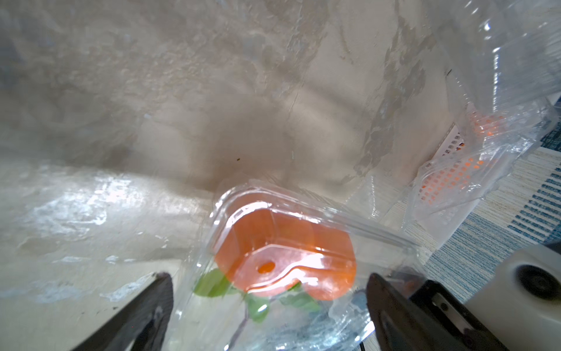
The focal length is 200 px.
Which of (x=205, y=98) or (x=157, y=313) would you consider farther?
(x=205, y=98)

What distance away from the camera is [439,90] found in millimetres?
295

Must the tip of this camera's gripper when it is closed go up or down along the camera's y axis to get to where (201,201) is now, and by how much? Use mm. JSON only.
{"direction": "up", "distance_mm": 30}

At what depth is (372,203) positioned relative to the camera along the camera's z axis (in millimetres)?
359

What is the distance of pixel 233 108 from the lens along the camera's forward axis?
0.123 metres

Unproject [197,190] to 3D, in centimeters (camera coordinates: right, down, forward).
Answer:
(-5.1, 1.3, 13.5)

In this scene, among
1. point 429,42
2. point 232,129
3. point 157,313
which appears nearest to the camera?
point 157,313

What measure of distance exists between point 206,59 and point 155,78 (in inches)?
1.03

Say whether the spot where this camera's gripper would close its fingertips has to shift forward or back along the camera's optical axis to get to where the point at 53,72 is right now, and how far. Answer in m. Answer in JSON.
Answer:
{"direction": "back", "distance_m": 0.020}

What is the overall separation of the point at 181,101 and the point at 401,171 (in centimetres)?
39.9

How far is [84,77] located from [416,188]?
56.7 centimetres

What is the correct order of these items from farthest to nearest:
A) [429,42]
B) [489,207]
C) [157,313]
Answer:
[489,207] → [429,42] → [157,313]

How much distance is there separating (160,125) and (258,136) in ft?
0.207

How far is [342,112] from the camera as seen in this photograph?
0.185m

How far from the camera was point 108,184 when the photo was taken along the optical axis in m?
0.104

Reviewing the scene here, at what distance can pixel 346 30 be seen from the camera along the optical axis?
0.144 m

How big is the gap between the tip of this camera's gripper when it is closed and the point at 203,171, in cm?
7.7

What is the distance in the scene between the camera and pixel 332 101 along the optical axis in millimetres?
171

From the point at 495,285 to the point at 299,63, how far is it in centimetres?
21.6

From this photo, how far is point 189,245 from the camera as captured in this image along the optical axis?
15.5 centimetres

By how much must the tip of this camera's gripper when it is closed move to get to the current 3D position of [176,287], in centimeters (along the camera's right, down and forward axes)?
(-8.2, 4.3, 7.2)

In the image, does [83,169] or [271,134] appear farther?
[271,134]

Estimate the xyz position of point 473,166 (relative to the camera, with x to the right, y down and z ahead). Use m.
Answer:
(0.397, -0.007, 0.384)

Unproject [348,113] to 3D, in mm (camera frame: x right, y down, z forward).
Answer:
(75, -52, 192)

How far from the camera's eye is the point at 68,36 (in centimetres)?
7.3

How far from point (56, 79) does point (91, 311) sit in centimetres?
14.0

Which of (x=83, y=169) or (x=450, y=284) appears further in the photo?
(x=450, y=284)
